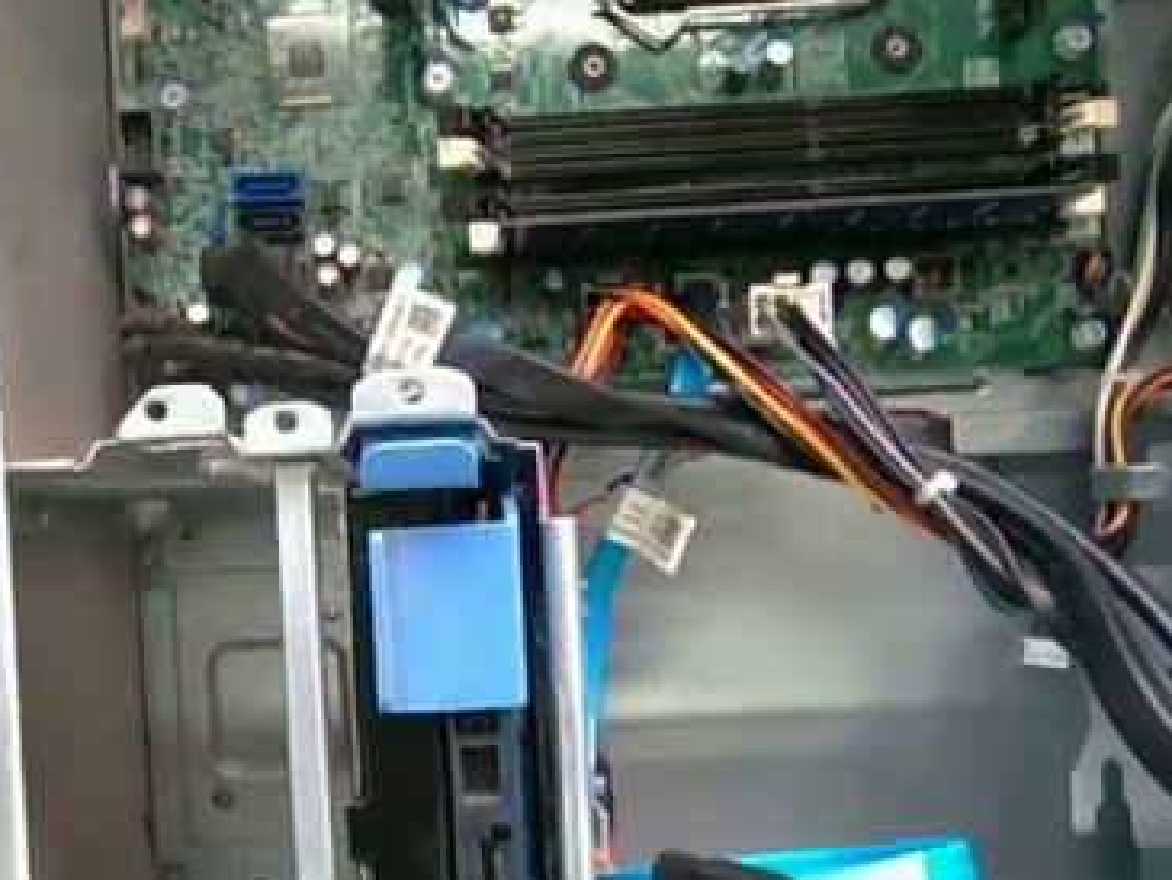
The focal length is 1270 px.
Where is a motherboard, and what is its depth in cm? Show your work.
Location: (730, 40)
Edge pixels: (117, 73), (1099, 73)
Apparent span = 1099 - 117 = 982 px
Physical span ~ 24.3 cm
Distance = focal length * physical span / apparent span = 1270 * 24.3 / 982 = 31.4 cm
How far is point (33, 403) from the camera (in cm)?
24.2
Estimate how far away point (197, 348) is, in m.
0.271
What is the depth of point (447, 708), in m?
0.179
